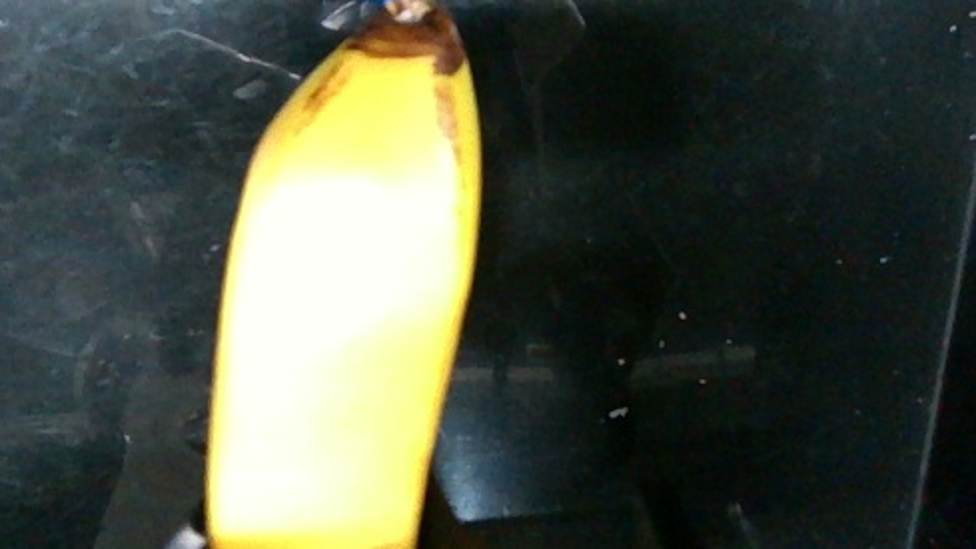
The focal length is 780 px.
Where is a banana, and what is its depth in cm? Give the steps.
Position in the image: (340, 330)
Opposite edges: (216, 352), (455, 349)
Apparent span = sqrt((455 - 216)^2 + (352 - 349)^2) = 239 px
Real span: about 3.4 cm
Depth = focal length * real span / apparent span = 780 * 3.4 / 239 = 11.1 cm
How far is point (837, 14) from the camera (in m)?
0.134
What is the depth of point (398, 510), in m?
0.113
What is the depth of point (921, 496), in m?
0.170
